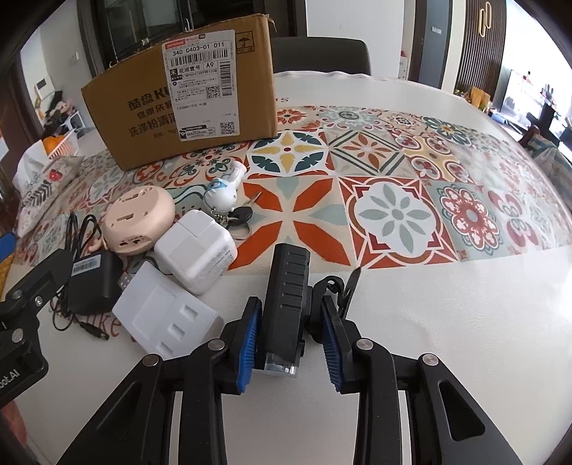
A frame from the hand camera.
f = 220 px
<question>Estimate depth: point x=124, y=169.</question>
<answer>About 0.251 meters.</answer>
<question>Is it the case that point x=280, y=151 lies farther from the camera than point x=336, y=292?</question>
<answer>Yes.</answer>
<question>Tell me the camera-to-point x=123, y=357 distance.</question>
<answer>0.110 meters.</answer>
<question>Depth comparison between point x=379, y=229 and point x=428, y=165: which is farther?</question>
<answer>I think point x=428, y=165.</answer>
